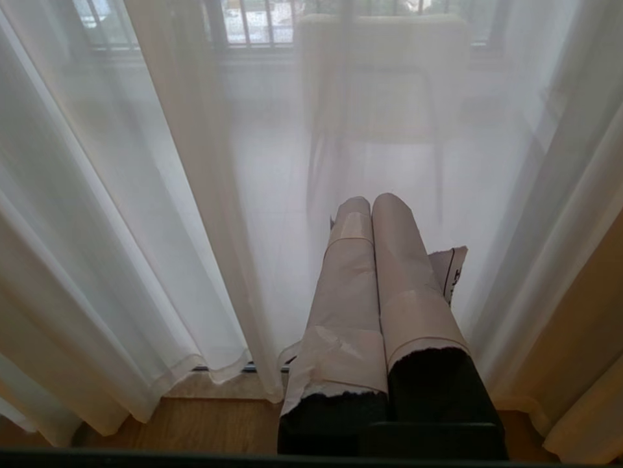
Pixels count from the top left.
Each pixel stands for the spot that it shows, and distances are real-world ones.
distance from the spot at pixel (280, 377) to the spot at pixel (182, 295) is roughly 34.9cm
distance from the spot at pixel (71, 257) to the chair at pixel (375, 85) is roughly 61.0cm
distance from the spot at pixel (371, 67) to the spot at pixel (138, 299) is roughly 69.4cm
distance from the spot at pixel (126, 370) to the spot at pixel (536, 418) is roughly 108.1cm
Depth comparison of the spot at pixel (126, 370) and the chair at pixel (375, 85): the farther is the spot at pixel (126, 370).
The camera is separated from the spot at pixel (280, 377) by 109.0cm.
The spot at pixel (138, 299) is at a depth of 93.9cm.
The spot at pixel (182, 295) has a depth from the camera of 93.3cm.
